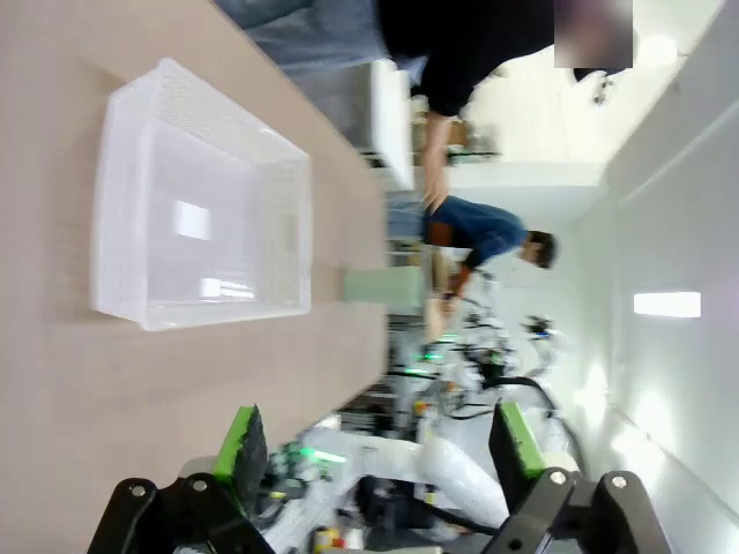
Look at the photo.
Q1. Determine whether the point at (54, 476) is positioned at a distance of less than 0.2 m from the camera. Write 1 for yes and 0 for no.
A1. 0

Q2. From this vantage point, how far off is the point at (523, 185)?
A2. ~4.41 m

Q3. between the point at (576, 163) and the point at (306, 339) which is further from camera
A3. The point at (576, 163)

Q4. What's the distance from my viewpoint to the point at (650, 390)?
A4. ~3.05 m

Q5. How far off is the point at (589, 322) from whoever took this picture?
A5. ~4.77 m

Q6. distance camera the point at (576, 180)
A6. ~4.22 m

